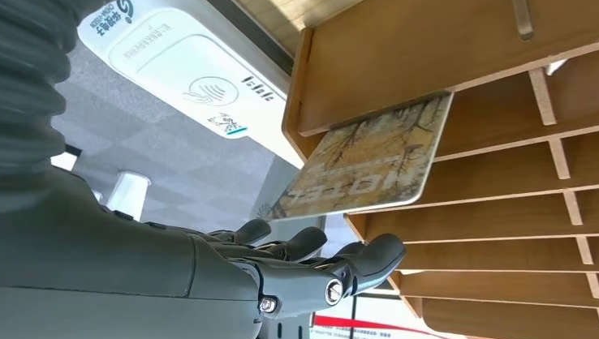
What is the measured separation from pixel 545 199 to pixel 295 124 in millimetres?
115

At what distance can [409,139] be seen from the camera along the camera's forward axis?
109 mm

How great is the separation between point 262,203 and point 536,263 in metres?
1.32

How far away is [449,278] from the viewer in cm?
20.3

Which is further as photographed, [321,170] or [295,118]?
[295,118]

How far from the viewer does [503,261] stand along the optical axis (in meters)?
0.17

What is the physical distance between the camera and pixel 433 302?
0.746ft

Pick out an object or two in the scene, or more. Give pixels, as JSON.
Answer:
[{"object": "white card reader", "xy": [190, 80]}]

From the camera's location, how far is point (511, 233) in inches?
6.01

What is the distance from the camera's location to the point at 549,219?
146 millimetres

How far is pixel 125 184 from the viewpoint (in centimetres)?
285.0

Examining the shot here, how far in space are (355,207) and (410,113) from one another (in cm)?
5.1

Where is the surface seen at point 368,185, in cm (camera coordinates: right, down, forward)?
(1.9, 0.4, 9.9)

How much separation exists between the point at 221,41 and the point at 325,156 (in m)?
0.09

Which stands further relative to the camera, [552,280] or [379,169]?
[552,280]

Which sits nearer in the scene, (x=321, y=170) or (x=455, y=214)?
(x=321, y=170)

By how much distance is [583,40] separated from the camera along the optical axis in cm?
9.8

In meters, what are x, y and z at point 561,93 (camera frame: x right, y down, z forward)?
(0.091, -0.026, 0.120)
